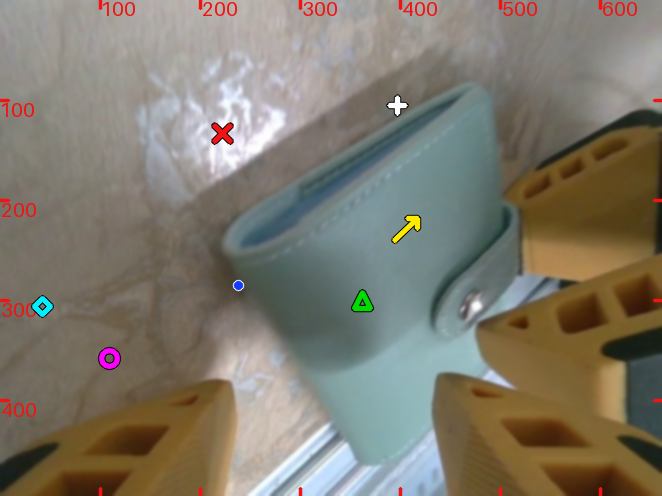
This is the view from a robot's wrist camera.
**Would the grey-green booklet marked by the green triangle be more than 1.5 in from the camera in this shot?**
Yes.

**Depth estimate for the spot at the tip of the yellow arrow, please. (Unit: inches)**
3.7 in.

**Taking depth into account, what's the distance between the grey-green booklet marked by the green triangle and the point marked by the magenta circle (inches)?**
2.1 in.

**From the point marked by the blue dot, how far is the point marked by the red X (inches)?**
1.4 in.

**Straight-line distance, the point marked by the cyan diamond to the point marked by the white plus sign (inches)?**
3.4 in.

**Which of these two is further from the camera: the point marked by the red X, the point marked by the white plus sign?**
The point marked by the white plus sign.

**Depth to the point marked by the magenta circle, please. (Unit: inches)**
3.2 in.

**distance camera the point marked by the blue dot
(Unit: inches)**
3.8 in.

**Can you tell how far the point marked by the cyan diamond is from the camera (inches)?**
2.8 in.

